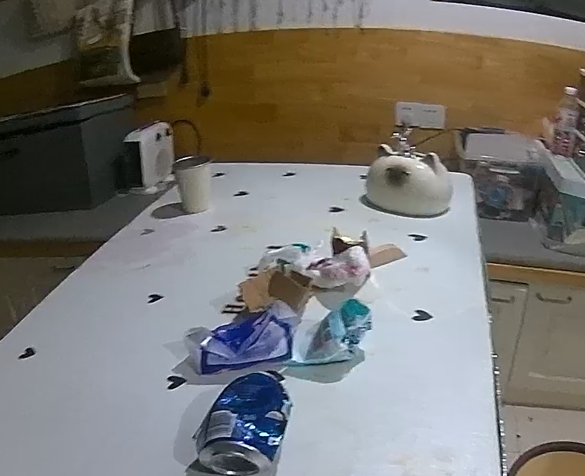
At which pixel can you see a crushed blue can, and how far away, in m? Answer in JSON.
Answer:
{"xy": [245, 421], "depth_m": 0.457}

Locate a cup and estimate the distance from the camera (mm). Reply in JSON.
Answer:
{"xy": [191, 182], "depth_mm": 1068}

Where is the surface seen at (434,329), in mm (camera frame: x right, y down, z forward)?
(184, 117, 654)

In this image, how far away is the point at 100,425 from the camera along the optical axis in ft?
1.760

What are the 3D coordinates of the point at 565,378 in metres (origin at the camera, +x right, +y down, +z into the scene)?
(0.849, 0.414, 1.429)

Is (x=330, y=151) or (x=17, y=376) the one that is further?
(x=330, y=151)

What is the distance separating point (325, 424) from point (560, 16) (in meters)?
1.714

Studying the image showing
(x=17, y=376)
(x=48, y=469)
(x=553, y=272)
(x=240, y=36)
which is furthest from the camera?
(x=240, y=36)

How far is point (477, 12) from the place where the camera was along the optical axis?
1632mm

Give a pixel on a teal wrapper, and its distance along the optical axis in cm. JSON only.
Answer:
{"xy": [339, 333], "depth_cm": 58.3}

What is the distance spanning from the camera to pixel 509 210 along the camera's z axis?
1.501 meters

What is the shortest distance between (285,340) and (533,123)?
1.498 m

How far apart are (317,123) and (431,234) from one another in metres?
1.088

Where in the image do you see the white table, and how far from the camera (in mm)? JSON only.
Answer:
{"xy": [396, 418], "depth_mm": 513}

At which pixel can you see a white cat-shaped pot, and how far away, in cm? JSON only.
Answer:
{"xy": [409, 186], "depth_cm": 99.3}

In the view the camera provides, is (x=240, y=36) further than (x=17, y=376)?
Yes

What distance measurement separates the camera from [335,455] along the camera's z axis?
0.473 meters

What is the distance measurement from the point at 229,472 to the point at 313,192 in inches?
31.35

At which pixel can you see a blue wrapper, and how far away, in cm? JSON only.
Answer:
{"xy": [241, 340], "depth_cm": 60.7}

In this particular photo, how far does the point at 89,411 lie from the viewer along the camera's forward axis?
557 mm

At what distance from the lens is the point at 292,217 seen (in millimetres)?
1033

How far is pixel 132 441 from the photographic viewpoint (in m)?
0.509

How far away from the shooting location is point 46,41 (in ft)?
6.738
